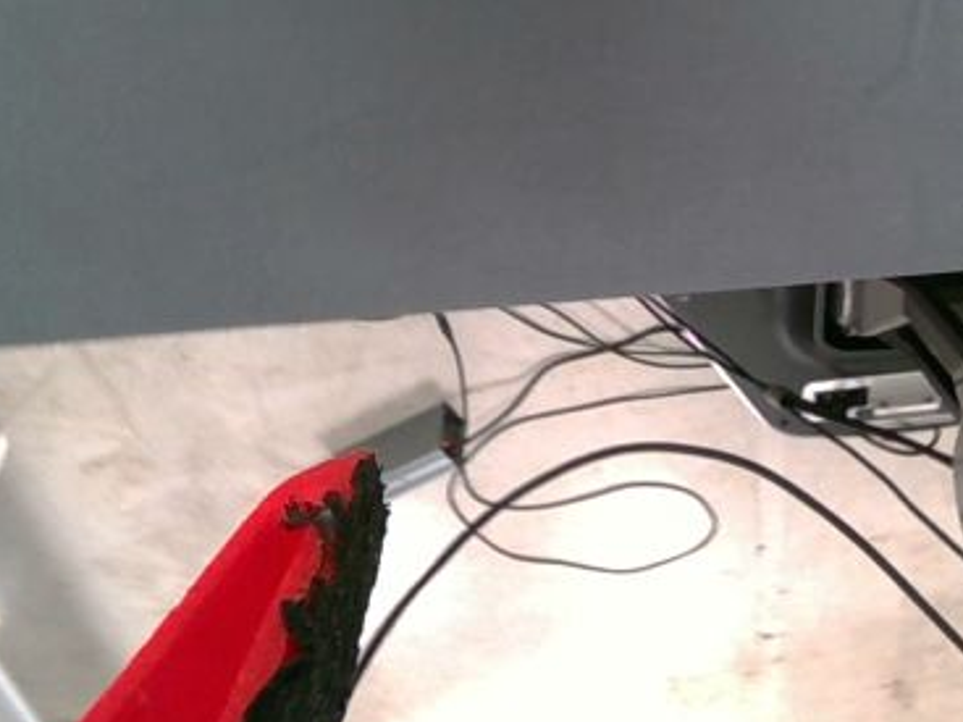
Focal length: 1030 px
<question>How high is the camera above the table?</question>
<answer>25.4 cm</answer>
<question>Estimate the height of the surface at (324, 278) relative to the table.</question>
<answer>0.0 cm</answer>
